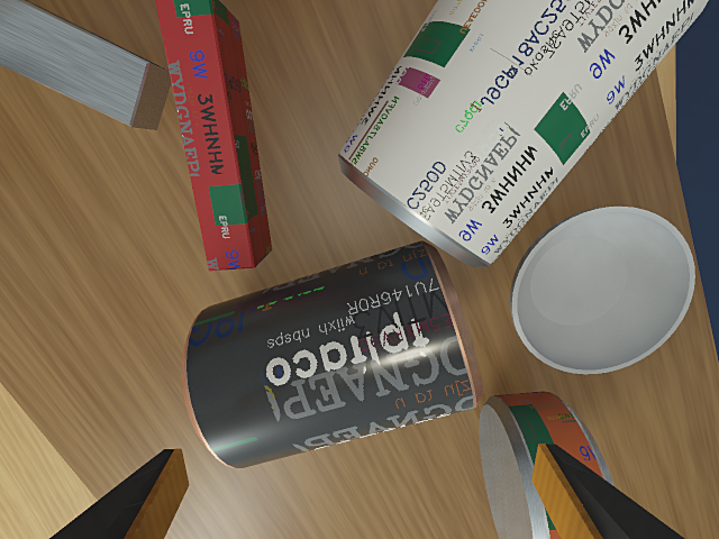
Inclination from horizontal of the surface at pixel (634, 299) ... 40 degrees
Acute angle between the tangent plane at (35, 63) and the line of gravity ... 90 degrees
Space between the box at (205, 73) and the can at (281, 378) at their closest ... 11 millimetres
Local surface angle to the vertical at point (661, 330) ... 14 degrees
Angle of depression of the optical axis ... 73 degrees
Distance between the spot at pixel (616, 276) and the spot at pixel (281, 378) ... 171 millimetres
